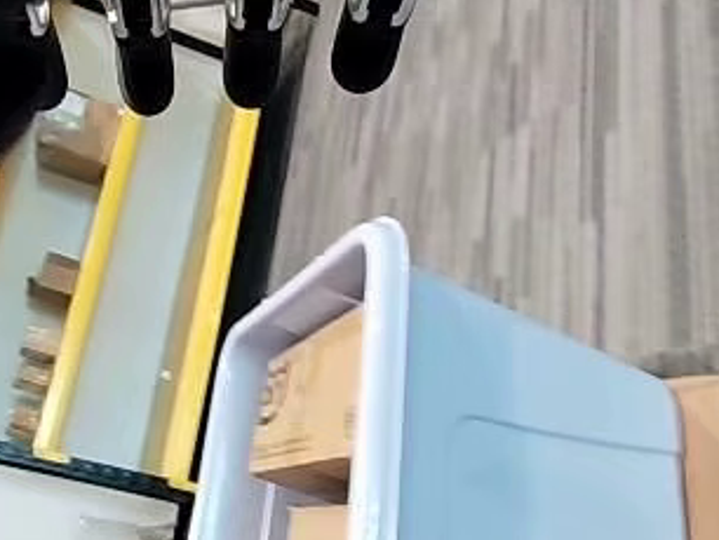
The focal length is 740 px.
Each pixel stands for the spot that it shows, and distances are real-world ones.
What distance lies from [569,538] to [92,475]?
4.680 ft

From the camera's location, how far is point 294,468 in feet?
2.073

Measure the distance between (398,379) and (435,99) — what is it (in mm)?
995

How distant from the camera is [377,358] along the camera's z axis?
1.452 feet

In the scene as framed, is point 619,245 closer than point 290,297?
No

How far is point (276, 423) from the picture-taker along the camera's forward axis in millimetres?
689

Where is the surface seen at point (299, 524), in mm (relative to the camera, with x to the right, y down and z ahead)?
(-56, 228, 678)

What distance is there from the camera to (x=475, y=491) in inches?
18.47

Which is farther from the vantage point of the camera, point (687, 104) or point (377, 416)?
point (687, 104)

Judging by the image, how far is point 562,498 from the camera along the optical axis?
1.643ft

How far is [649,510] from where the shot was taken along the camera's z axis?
1.743 feet

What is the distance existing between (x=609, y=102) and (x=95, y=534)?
1.455m

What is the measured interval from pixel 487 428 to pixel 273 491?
0.311 metres

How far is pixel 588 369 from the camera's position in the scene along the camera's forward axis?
540 mm

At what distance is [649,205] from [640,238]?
0.038 m

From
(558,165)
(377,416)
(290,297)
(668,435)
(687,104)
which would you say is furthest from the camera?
(558,165)

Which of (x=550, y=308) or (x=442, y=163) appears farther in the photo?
(x=442, y=163)

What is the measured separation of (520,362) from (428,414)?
3.28 inches

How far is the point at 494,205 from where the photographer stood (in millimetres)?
1127

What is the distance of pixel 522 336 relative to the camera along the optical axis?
0.520 metres

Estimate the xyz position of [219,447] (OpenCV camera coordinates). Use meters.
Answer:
(-0.137, 0.174, 0.723)

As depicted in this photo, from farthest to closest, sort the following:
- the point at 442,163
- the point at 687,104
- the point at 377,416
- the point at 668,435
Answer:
the point at 442,163 → the point at 687,104 → the point at 668,435 → the point at 377,416

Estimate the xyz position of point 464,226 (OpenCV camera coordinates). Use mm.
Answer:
(156, -69, 1184)
